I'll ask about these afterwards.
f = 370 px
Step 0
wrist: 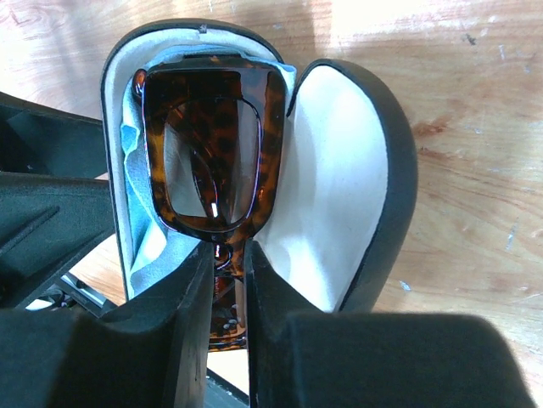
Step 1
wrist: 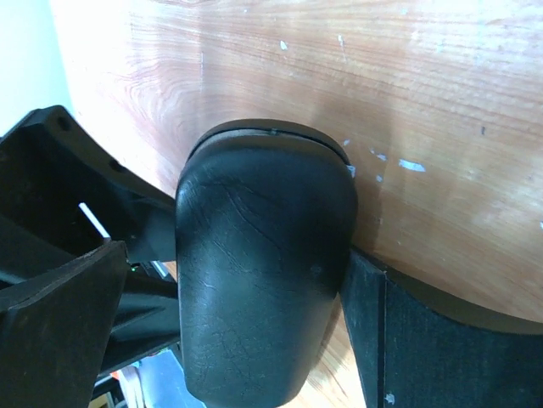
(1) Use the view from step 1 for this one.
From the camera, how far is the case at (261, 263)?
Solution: 4.9 inches
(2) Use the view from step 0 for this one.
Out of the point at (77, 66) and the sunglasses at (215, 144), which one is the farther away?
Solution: The point at (77, 66)
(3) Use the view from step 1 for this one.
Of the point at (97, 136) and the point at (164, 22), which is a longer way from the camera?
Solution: The point at (97, 136)
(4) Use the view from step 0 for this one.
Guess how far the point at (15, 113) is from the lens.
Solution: 6.6 inches
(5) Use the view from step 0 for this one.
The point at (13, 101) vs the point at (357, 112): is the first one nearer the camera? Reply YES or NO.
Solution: NO
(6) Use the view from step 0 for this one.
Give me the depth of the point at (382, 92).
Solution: 3.9 inches
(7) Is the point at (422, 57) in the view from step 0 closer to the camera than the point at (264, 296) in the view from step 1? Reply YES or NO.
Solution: YES
